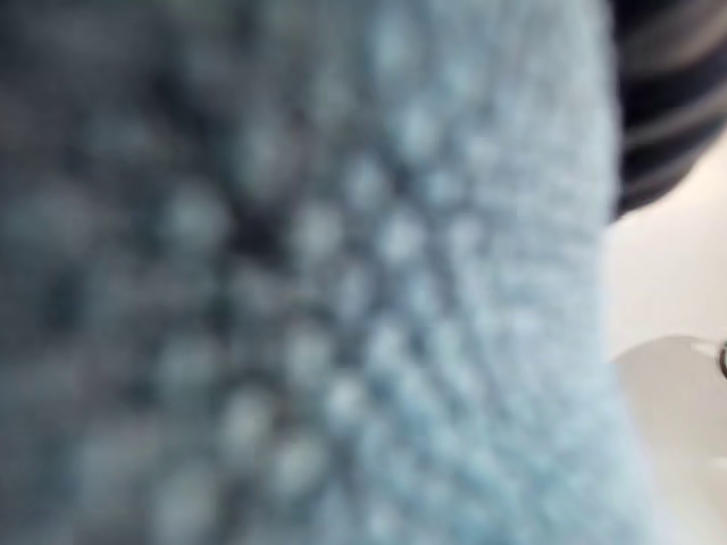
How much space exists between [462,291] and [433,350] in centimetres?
1.4

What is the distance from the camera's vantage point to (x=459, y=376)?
68 millimetres

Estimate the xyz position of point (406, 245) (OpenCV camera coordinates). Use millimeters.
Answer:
(6, -7, 66)

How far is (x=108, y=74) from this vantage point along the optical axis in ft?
0.148

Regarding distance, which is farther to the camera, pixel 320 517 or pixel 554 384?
pixel 554 384

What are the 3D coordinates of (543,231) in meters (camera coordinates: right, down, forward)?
(0.045, -0.014, 0.090)

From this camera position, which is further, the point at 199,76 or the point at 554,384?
the point at 554,384

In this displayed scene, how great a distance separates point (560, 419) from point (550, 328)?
3.0cm

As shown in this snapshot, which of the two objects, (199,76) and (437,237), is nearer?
(199,76)

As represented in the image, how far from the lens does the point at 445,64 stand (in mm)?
67

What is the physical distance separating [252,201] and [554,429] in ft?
0.215

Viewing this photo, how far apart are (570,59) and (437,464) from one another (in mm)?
91

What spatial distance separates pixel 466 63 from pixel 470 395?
2.61 inches

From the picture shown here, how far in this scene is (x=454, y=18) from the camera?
0.219 feet

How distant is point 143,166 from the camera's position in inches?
1.94

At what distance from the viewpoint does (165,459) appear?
0.044 m

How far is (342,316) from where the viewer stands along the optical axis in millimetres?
62

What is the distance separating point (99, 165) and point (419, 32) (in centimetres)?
5.7

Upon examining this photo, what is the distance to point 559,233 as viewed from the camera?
0.320 feet

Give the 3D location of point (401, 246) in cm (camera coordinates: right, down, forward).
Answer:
(0.6, -0.7, 6.6)

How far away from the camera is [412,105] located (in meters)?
0.066
